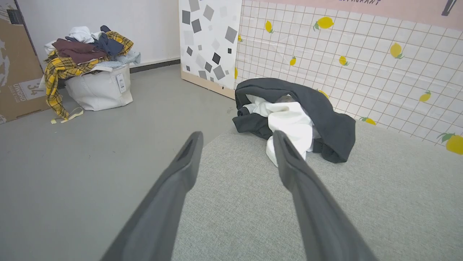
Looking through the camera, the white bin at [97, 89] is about 1037 mm away.
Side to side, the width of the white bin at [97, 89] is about 225 mm.
